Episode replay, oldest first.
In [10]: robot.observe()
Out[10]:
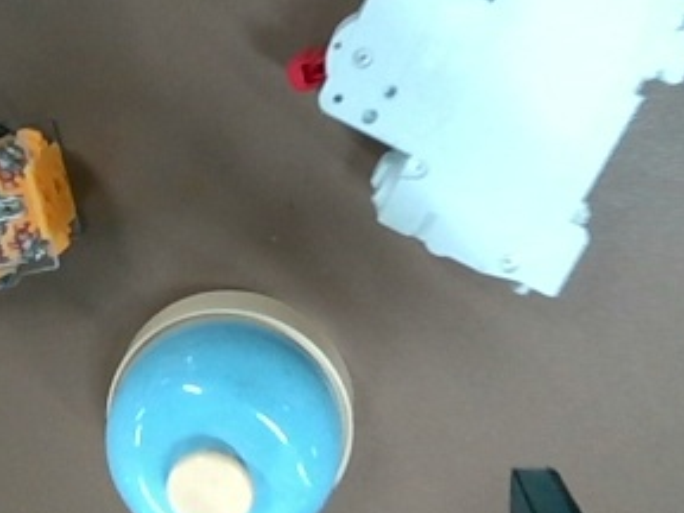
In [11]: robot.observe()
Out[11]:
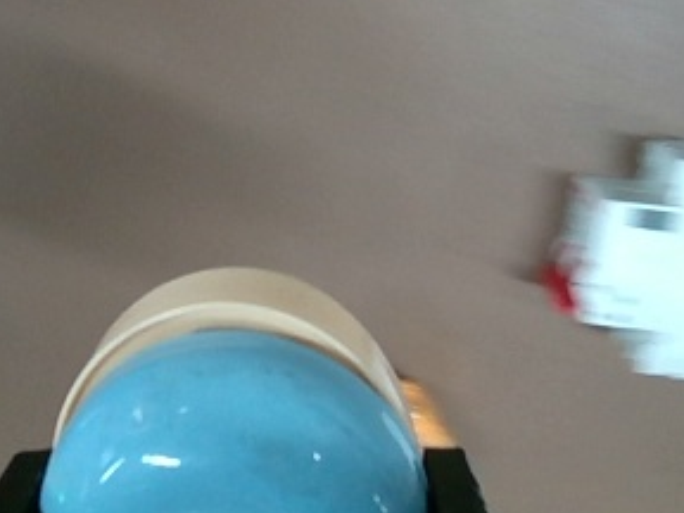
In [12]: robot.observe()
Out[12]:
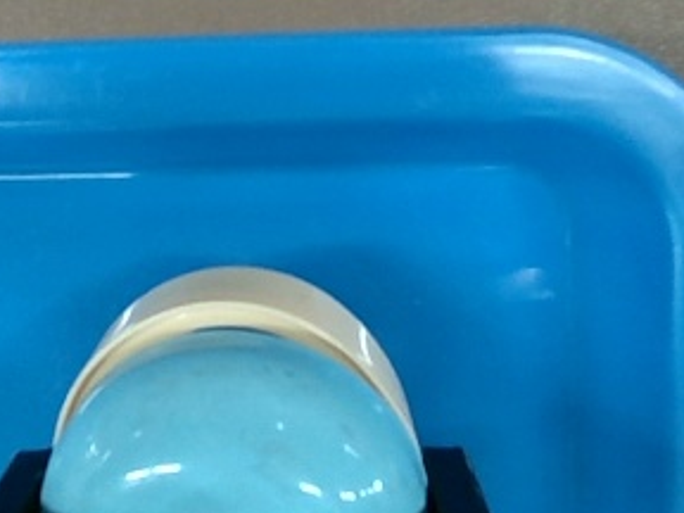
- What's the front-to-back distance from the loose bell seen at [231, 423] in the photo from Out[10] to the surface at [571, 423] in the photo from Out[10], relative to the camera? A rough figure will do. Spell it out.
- Four centimetres
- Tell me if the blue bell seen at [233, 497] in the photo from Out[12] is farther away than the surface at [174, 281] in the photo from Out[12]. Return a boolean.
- False
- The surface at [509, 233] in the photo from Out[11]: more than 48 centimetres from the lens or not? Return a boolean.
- False
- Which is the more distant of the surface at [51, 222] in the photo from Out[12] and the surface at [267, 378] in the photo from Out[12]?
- The surface at [51, 222] in the photo from Out[12]
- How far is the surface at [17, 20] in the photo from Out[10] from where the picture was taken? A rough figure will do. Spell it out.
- Twenty-two centimetres
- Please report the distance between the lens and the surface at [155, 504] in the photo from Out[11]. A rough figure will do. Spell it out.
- Twelve centimetres
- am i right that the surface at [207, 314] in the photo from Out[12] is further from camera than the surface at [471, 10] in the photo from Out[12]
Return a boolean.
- False
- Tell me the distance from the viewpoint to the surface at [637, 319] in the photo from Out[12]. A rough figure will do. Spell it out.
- Sixteen centimetres
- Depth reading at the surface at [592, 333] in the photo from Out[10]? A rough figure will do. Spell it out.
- Twenty-four centimetres
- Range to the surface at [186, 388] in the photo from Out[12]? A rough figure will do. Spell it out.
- Thirteen centimetres
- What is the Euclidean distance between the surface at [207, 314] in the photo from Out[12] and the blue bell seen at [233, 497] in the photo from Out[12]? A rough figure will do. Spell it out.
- Three centimetres
